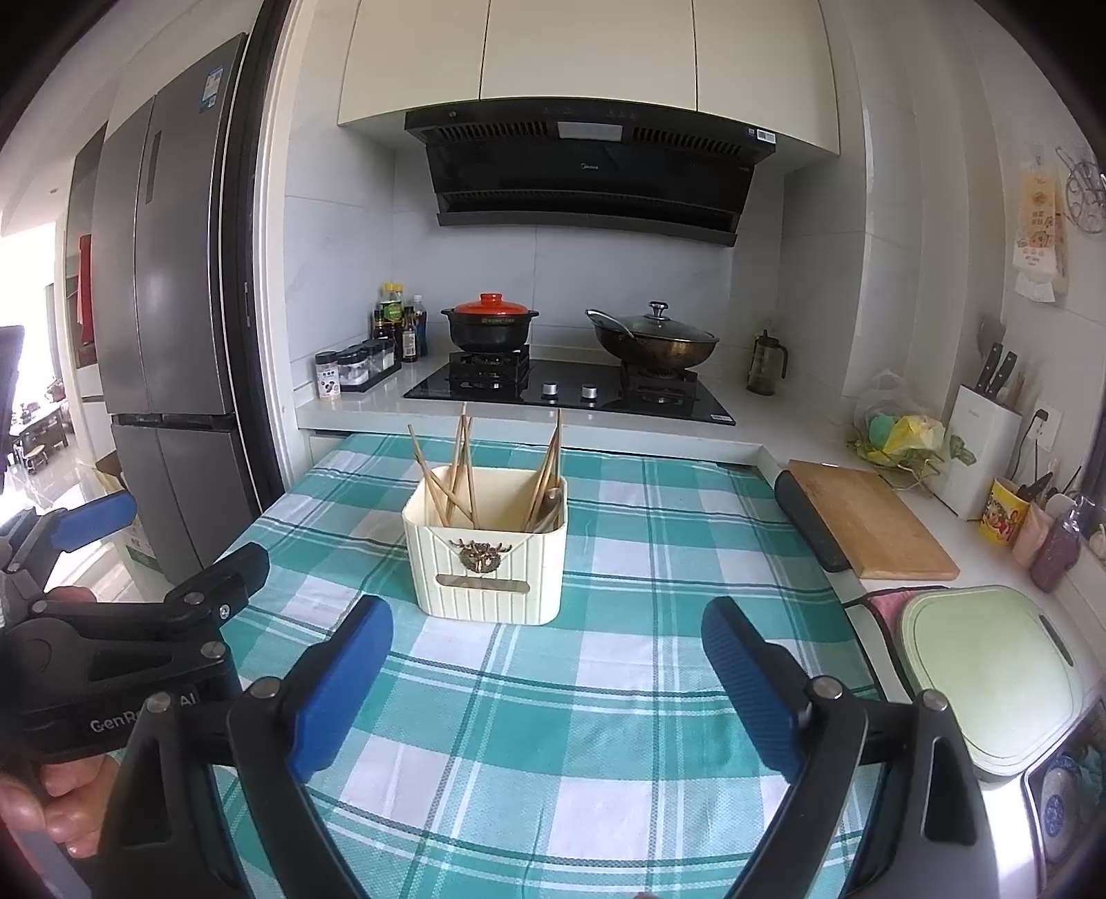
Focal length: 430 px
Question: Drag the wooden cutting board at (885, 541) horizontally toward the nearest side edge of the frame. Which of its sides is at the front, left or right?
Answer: right

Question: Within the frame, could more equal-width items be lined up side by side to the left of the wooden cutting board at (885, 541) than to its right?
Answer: yes

